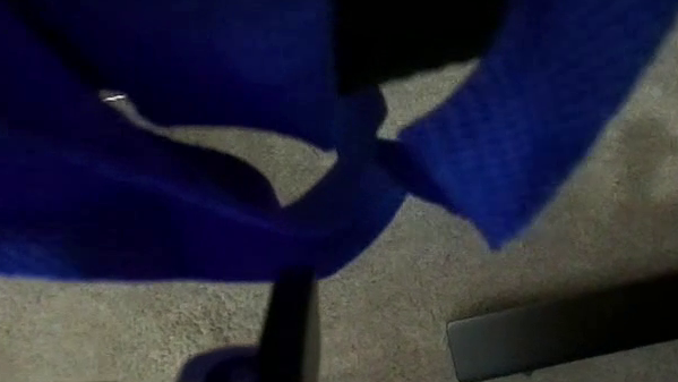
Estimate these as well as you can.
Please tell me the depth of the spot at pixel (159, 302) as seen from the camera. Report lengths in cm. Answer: 107.8 centimeters
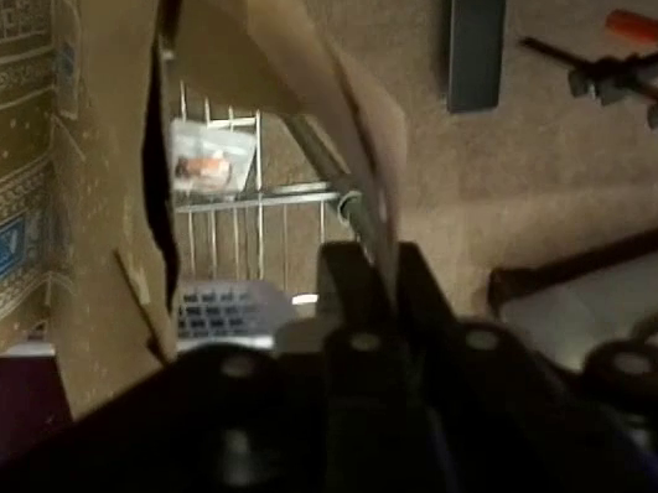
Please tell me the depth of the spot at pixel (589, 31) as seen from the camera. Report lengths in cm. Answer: 144.9 centimeters
